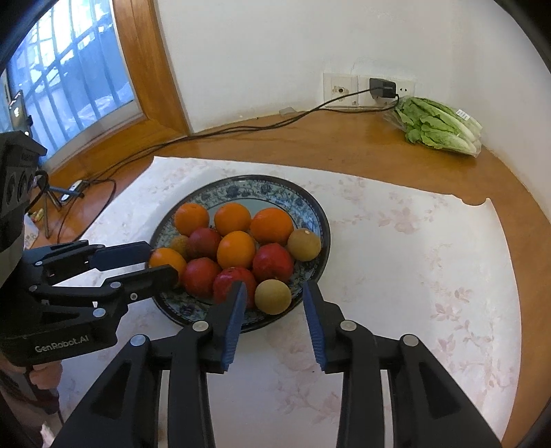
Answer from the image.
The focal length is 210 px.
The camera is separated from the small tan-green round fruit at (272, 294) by 131 mm.
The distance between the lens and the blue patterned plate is 234 mm.
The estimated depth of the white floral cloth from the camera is 159 mm.
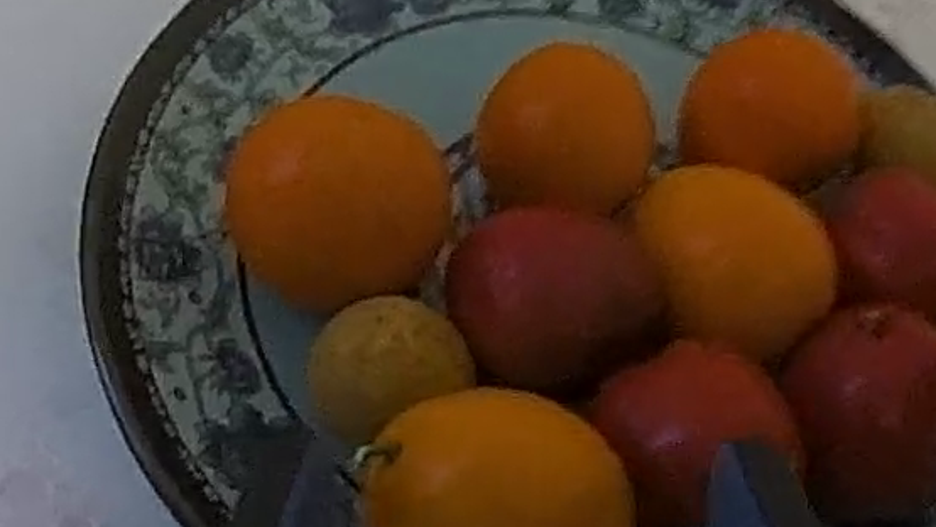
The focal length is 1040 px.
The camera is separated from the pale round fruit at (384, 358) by 146 mm.
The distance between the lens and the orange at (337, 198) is 151 mm.
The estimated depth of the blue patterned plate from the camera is 217 mm.
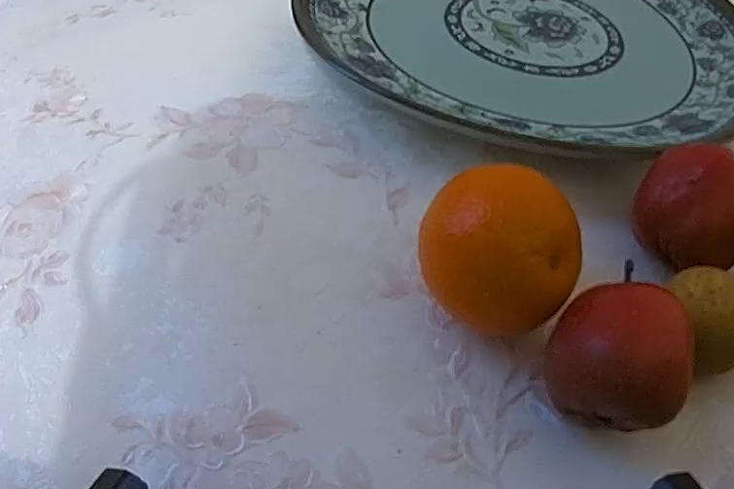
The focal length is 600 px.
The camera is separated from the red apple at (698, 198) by 124 mm.
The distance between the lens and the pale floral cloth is 150 mm.
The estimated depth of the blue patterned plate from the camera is 199 mm.
